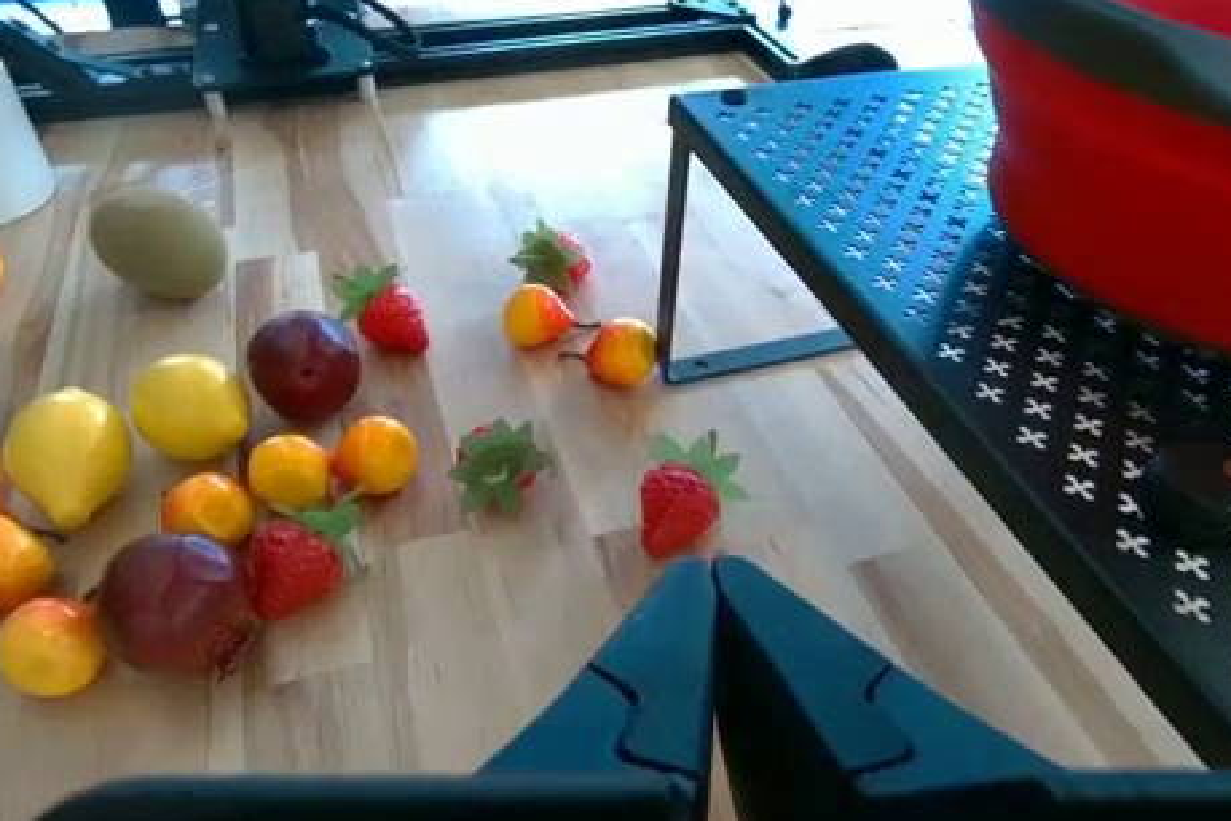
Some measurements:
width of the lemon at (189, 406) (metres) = 0.047
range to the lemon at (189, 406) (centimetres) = 34.7
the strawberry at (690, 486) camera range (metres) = 0.332
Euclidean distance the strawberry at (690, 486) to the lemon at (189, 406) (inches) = 8.0
